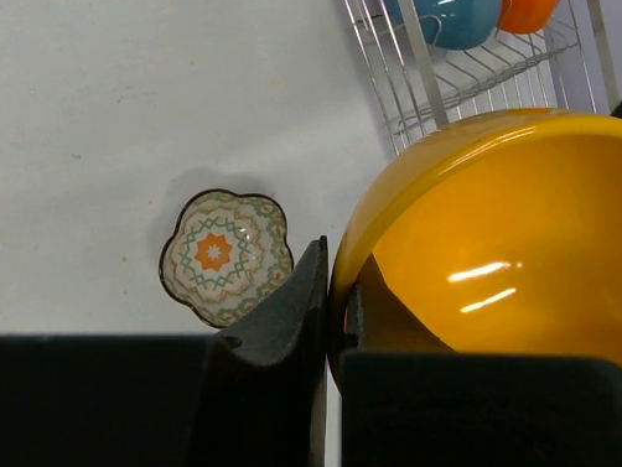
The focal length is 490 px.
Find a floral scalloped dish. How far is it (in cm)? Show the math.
Position in the image: (224, 258)
Opposite edges: (178, 300), (276, 202)
Size in the image = √((276 - 178)² + (300 - 202)²) = 139 px
True size ≈ 9.7 cm
Distance from the camera = focal length × true size / size in the image = 490 × 9.7 / 139 = 34.2 cm
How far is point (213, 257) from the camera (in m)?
0.366
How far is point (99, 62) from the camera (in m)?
0.324
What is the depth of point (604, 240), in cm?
15.7
